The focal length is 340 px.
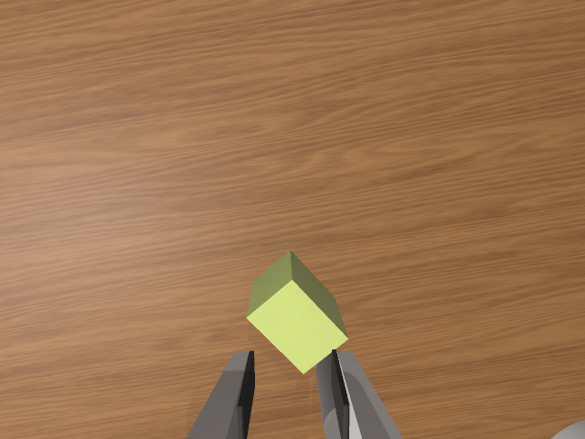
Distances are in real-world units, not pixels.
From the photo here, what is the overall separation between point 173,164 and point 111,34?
78 mm

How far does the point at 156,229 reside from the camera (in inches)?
8.60

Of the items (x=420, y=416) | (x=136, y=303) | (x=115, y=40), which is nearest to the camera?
(x=115, y=40)

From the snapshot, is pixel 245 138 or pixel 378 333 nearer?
pixel 245 138

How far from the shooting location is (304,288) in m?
0.184

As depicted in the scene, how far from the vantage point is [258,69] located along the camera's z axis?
19.8 cm

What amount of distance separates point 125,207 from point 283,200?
100mm

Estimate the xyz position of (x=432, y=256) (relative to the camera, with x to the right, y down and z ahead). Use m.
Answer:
(0.094, 0.025, 0.228)

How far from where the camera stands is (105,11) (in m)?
0.189

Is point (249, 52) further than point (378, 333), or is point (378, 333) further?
point (378, 333)

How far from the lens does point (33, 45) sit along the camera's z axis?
192 millimetres

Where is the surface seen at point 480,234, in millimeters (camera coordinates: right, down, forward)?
(125, 10, 225)

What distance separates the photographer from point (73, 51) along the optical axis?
19.4 cm

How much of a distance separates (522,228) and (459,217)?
44 millimetres

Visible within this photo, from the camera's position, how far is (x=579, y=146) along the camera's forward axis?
214mm

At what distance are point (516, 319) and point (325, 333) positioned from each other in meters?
0.152

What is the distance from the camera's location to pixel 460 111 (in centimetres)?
20.7
